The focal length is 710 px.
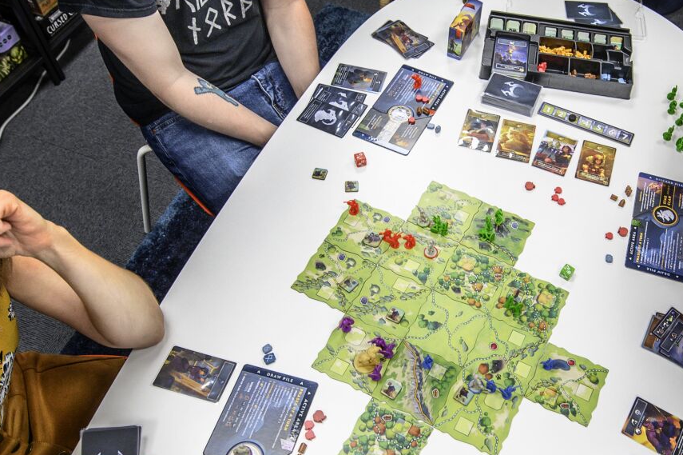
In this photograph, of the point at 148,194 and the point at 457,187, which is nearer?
the point at 457,187

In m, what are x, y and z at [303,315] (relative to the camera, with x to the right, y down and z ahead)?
(-0.06, 0.17, 1.39)

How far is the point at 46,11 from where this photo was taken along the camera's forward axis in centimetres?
315

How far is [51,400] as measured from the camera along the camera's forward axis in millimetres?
1579

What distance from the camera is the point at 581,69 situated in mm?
1763

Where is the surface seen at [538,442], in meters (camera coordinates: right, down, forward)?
(0.35, 0.38, 1.19)

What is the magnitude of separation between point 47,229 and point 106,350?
43.7 inches

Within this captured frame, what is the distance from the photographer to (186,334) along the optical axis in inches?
55.0

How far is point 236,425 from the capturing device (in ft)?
4.14

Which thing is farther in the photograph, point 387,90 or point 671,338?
point 387,90

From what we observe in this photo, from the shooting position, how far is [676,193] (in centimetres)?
153

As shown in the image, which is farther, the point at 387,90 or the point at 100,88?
the point at 100,88

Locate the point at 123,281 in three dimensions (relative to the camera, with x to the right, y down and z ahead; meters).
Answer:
(-0.38, 0.10, 1.37)

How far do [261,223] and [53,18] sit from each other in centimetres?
210

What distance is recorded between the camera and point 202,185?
207cm

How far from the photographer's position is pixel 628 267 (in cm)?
140

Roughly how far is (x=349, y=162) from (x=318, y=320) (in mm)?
423

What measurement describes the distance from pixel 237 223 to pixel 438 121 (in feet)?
1.78

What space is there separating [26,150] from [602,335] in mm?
2451

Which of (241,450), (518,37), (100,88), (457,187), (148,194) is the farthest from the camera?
(100,88)

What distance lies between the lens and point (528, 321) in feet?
4.42

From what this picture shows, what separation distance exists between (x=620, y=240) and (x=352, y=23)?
2.20m

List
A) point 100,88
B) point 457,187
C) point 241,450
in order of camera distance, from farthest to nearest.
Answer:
1. point 100,88
2. point 457,187
3. point 241,450
